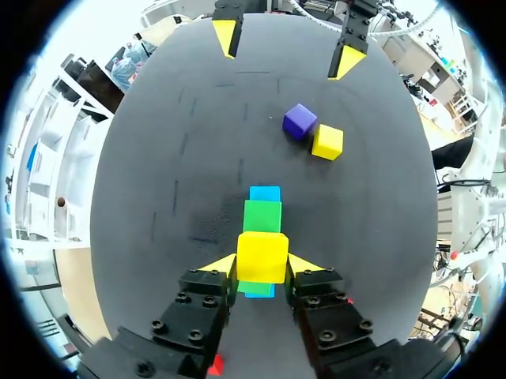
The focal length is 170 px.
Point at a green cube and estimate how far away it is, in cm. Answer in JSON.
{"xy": [262, 215], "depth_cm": 13.3}
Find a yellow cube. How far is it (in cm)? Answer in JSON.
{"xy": [262, 252], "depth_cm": 9.8}
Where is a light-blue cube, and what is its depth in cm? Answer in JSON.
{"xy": [258, 193], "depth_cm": 16.5}
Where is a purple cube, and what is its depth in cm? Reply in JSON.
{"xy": [299, 120], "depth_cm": 17.8}
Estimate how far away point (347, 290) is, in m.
0.173
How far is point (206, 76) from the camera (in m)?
0.231
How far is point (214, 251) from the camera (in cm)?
18.5
